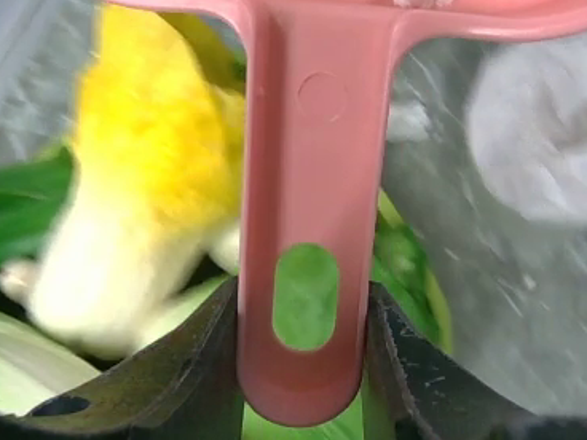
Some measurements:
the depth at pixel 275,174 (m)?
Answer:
It's 0.119m away.
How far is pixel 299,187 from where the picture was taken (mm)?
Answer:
About 119mm.
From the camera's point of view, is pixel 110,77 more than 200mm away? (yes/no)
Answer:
Yes.
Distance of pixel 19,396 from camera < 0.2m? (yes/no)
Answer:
No.
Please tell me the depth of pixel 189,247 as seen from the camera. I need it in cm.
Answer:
The depth is 34.5cm.
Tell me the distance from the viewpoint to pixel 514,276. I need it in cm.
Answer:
Looks like 41.9cm.
